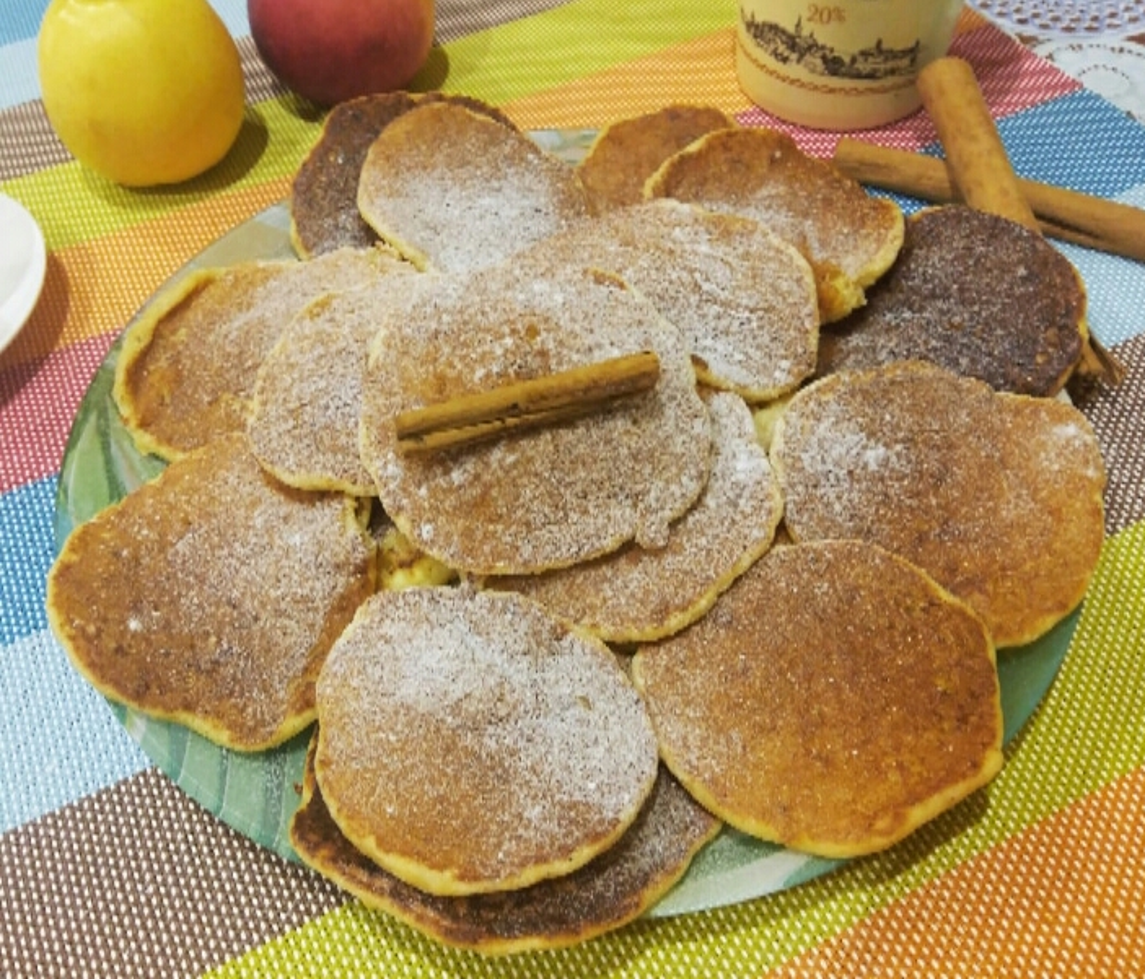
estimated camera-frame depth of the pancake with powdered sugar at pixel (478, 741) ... 40.3 centimeters
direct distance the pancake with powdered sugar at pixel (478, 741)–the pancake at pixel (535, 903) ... 4.2 centimeters
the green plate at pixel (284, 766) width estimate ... 25.8 centimeters
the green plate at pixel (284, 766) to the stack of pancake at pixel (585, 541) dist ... 10.0 centimeters
